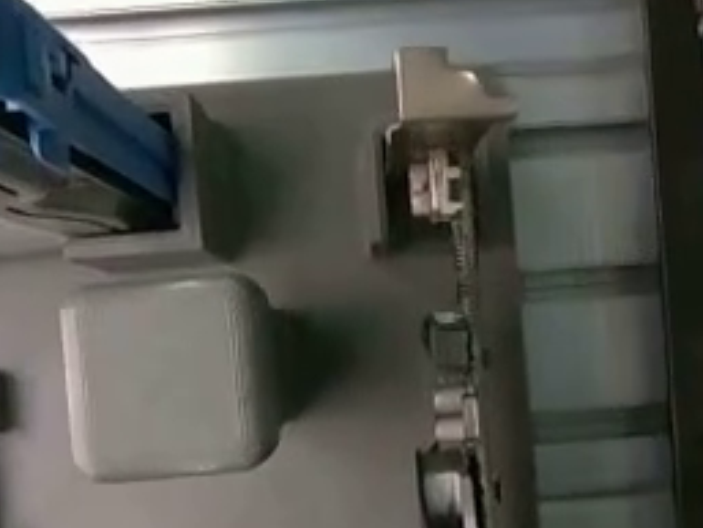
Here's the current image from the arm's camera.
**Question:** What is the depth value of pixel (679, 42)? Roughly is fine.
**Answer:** Its depth is about 28 cm.

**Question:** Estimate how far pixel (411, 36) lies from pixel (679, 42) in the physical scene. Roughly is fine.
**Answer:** Estimated: 7 cm.

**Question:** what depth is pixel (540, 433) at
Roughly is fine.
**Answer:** It's 29 cm away.

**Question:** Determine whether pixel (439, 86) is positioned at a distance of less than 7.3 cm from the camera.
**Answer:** No

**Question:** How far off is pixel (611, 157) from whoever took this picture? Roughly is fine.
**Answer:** That's 30 cm.

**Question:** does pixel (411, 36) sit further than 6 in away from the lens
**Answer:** Yes

